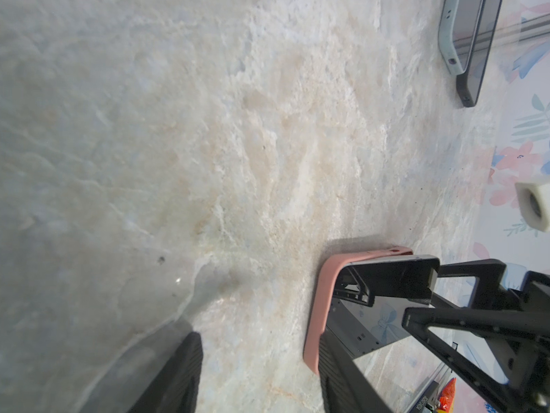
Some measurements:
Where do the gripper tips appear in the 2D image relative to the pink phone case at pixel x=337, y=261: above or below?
below
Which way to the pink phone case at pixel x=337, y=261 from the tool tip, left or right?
right
